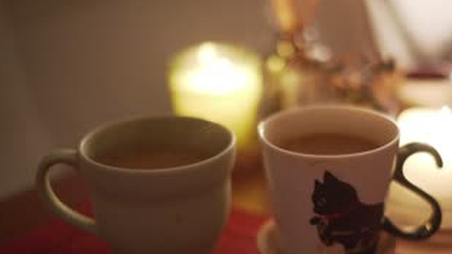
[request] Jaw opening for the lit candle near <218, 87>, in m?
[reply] 0.079 metres.
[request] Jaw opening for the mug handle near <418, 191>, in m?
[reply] 0.033 metres.
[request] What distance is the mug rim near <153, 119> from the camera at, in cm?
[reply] 64.3 centimetres.
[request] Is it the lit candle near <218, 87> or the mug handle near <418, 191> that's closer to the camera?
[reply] The mug handle.
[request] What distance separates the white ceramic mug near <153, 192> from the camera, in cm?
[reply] 57.4 centimetres.
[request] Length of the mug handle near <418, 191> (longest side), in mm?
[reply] 62 millimetres.
